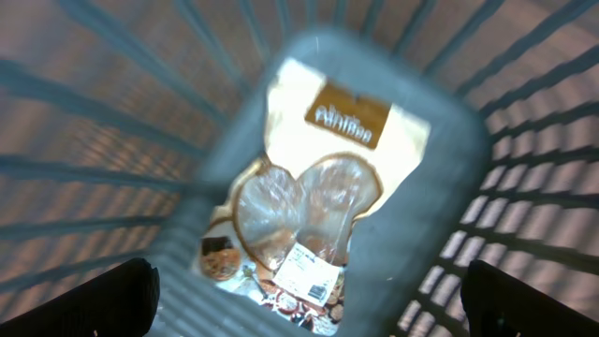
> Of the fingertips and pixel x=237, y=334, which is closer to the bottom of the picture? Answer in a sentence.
Pixel x=237, y=334 is nearer the bottom of the picture than the fingertips.
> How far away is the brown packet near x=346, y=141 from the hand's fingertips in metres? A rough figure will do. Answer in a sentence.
Measured from the fingertips, the brown packet near x=346, y=141 is 0.20 metres away.
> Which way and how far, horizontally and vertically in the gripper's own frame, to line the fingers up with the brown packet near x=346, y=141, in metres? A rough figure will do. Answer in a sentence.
In the end effector's frame, pointing the fingers straight at the brown packet near x=346, y=141 calls for a shift of 0.04 metres to the right and 0.03 metres down.
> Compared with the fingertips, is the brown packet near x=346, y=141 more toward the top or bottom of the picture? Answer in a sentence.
The brown packet near x=346, y=141 is closer to the top edge than the fingertips.
